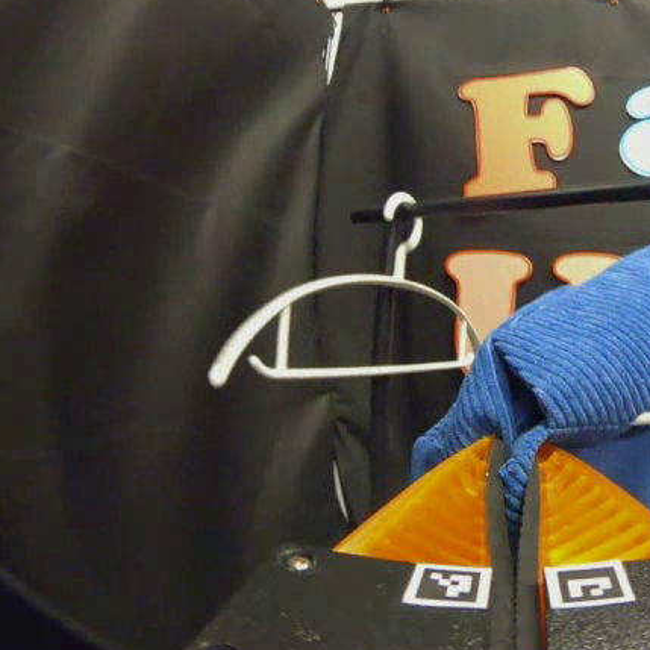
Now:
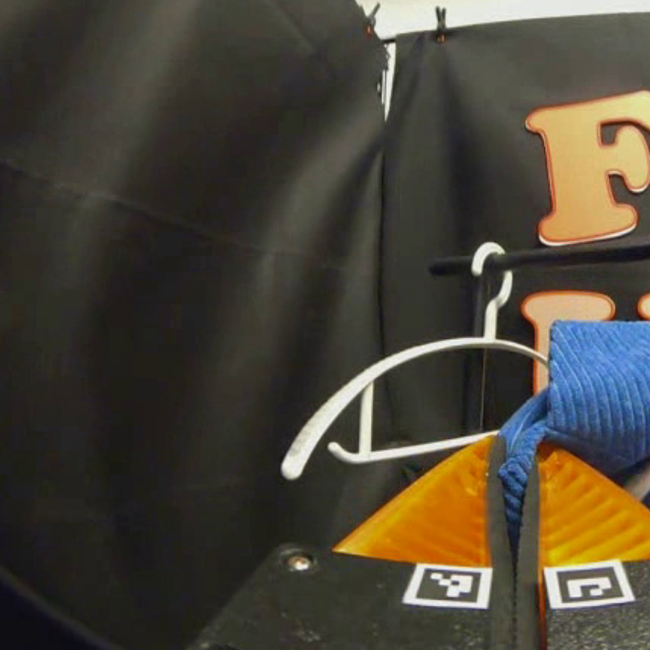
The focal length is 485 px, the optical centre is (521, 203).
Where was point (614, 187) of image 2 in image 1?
[536, 154]
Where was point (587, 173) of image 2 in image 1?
[512, 141]
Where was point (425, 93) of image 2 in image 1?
[366, 60]
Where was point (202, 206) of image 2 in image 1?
[155, 161]
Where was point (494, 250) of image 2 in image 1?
[405, 199]
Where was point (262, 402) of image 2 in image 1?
[202, 344]
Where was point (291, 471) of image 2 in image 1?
[217, 380]
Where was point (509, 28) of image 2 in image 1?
[452, 2]
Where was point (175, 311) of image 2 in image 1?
[127, 256]
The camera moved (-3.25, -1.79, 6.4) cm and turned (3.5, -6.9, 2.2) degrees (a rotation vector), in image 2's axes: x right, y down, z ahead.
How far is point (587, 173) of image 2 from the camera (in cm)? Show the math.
Match in image 1: (512, 141)
Lens distortion: too large to triangulate
Depth by eye: about 92.1 cm
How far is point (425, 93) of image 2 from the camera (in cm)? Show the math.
Match in image 1: (366, 60)
Lens distortion: too large to triangulate
Depth by eye: about 110.5 cm
